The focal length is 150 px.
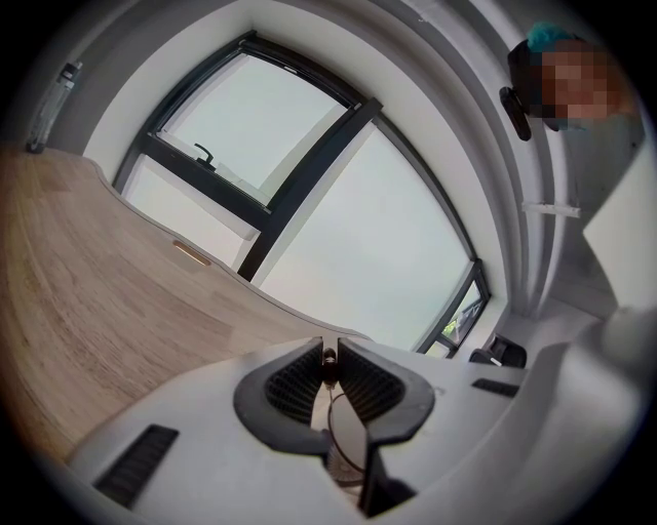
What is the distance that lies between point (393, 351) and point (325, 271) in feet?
2.65

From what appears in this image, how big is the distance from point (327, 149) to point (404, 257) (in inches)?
32.68

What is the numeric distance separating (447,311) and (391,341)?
681mm

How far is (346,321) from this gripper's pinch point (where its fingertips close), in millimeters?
968

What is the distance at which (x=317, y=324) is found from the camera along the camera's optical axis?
445mm

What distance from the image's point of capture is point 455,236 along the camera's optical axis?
3.745ft

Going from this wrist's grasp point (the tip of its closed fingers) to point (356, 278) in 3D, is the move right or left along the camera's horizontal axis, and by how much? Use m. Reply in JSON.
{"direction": "right", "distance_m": 0.169}

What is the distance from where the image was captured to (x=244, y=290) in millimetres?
352

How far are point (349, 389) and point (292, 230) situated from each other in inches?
29.89

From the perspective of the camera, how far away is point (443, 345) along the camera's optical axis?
157.0cm

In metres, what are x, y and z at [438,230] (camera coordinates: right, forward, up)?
(0.875, 1.061, 0.255)

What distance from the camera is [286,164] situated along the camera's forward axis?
2.239 feet

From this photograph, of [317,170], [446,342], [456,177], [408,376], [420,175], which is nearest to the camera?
[408,376]

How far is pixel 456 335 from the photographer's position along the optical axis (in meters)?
1.70

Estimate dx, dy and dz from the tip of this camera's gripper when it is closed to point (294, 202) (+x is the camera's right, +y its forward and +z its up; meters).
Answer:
(-0.157, 0.536, 0.317)

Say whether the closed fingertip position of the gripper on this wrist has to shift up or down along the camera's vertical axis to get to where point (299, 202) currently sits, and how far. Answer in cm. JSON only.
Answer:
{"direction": "up", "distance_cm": 31.8}

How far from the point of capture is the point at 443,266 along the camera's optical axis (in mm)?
1174

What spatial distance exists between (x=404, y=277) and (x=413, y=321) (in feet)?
1.57

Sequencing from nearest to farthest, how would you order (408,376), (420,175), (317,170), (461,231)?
(408,376)
(317,170)
(420,175)
(461,231)

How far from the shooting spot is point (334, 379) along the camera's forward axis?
89 millimetres

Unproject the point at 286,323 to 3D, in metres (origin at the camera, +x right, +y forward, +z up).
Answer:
(-0.097, 0.346, -0.145)

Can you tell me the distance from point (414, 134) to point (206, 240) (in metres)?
1.29

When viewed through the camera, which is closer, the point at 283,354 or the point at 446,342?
the point at 283,354

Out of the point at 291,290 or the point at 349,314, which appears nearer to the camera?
the point at 291,290

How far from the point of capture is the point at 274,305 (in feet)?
1.27

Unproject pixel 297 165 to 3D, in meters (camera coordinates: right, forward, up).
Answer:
(-0.140, 0.631, 0.442)

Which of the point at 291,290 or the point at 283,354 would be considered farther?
the point at 291,290
